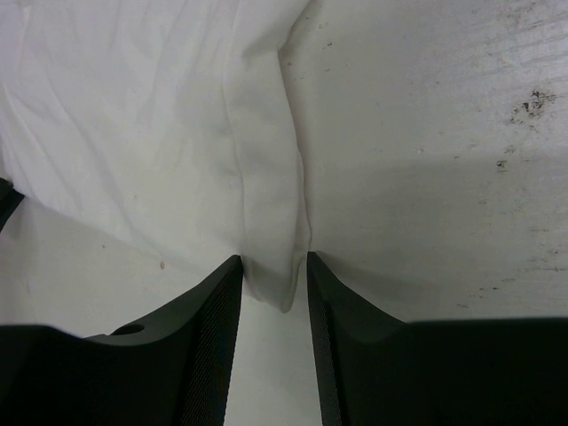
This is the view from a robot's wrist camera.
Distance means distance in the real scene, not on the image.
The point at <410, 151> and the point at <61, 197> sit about 10.8 inches from each other.
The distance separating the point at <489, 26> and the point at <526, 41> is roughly 0.4 inches.
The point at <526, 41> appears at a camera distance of 3.8 inches.
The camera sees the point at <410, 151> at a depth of 4.8 inches.
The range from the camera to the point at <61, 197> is 11.0 inches.
